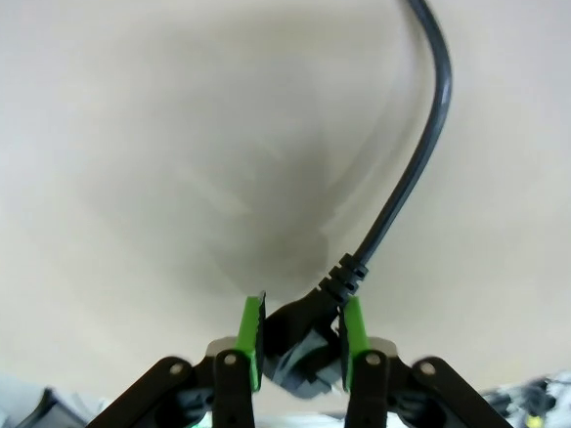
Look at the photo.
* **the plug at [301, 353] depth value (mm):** 133
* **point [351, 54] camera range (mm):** 127
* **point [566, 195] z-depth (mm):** 144
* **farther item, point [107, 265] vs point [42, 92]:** point [107, 265]
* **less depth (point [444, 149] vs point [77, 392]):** point [444, 149]
